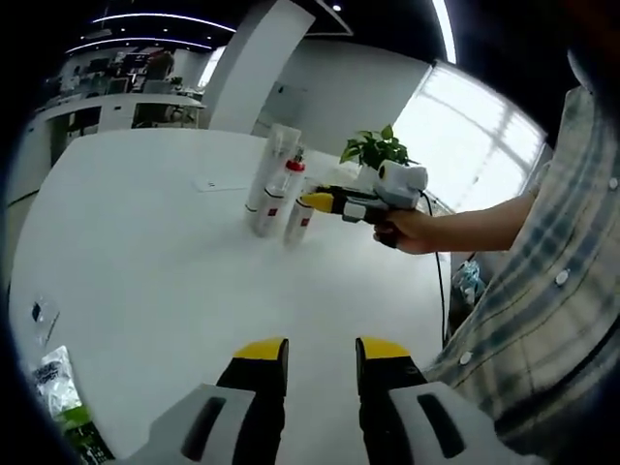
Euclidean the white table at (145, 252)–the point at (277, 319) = 20.4 cm
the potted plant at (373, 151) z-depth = 94.2 cm
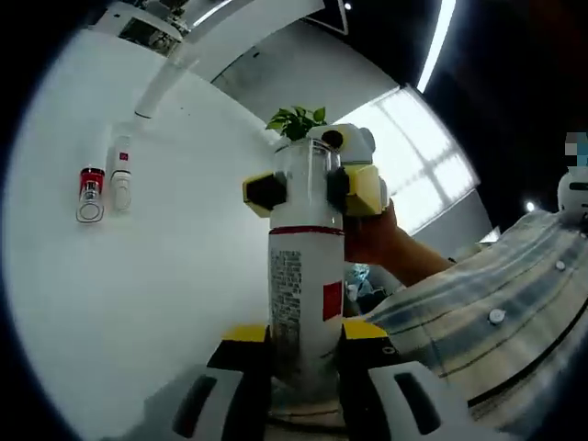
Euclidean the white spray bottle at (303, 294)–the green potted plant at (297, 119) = 102.9 cm
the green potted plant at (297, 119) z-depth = 89.9 cm
